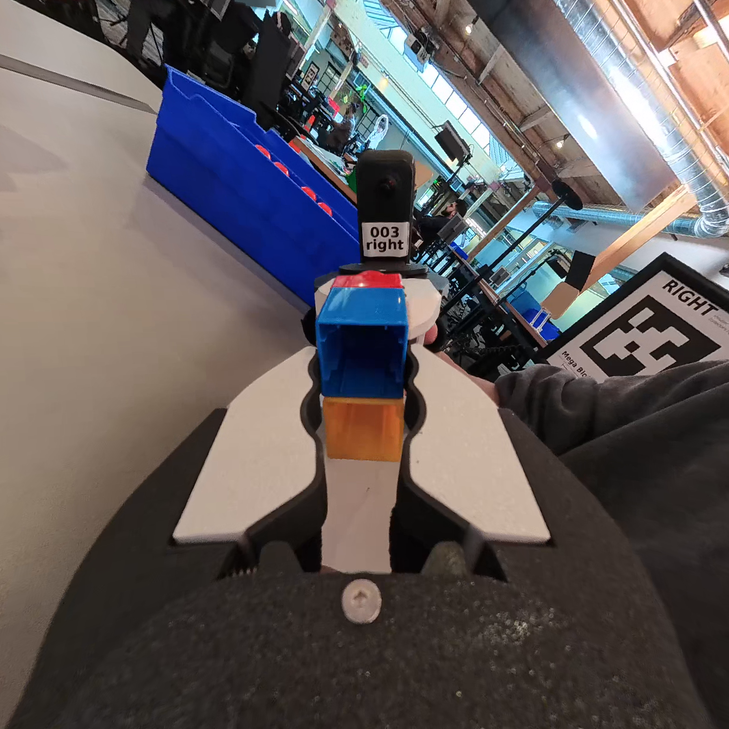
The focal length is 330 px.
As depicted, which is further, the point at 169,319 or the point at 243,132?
the point at 243,132

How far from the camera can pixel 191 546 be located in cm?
6.0

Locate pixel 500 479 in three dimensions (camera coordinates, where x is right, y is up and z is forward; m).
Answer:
(0.030, -0.026, 0.071)

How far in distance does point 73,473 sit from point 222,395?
9.4 cm

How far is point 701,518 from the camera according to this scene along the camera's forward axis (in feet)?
0.874

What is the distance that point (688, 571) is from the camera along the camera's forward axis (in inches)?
9.70

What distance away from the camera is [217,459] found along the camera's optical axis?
77 millimetres

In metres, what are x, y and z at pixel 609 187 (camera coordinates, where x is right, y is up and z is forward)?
(3.710, 2.674, 5.014)

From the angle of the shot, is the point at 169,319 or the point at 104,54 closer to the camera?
the point at 169,319

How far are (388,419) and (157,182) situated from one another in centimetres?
40.9

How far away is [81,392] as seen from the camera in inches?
6.68

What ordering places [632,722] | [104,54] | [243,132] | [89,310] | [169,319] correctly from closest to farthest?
[632,722] < [89,310] < [169,319] < [243,132] < [104,54]

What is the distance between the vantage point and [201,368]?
233mm

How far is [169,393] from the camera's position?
20.3cm

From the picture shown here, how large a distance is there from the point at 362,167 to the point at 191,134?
0.221 metres

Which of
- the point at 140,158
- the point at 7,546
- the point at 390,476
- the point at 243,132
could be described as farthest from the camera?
the point at 243,132

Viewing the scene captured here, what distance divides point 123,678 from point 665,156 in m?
4.572

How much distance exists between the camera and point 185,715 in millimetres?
38

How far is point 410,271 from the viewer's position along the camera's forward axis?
9.84 inches

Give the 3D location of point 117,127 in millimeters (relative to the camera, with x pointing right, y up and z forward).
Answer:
(-295, 282, 401)

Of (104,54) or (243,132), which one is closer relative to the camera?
(243,132)

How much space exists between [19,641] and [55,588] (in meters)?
0.016

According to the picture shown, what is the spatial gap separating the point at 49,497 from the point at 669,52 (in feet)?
15.440
